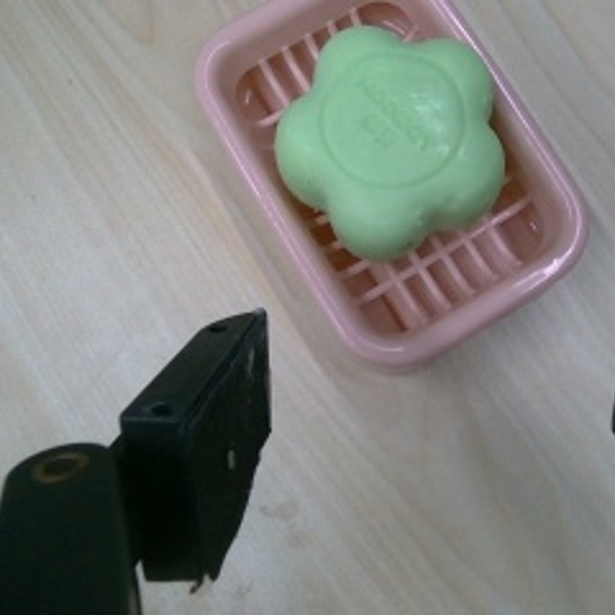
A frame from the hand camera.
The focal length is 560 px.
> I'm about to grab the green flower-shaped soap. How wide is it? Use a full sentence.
In reality, the green flower-shaped soap is 2.4 inches wide.
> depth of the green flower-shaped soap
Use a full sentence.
Looking through the camera, the green flower-shaped soap is about 5.8 inches away.
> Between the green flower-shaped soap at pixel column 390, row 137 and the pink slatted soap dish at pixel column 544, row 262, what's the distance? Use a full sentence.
The Euclidean distance from the green flower-shaped soap to the pink slatted soap dish measures 2.3 inches.
